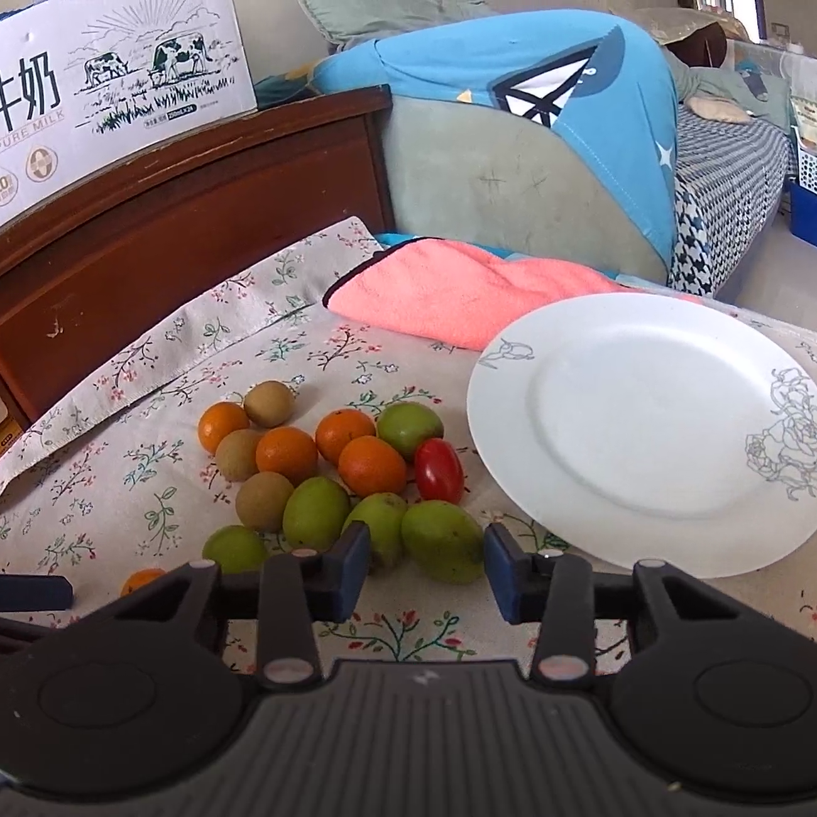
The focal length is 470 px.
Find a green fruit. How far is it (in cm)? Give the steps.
Pixel: (441, 547)
Endpoints: (441, 501), (441, 582)
Size in pixels = 582 - 501 = 81 px
Physical size ≈ 3.1 cm
Distance from the camera = focal length * physical size / size in pixels = 470 * 3.1 / 81 = 18.0 cm
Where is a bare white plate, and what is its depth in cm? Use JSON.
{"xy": [652, 428], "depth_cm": 21.9}
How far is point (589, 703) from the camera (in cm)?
4.9
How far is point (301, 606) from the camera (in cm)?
7.3
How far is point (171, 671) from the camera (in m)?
0.051
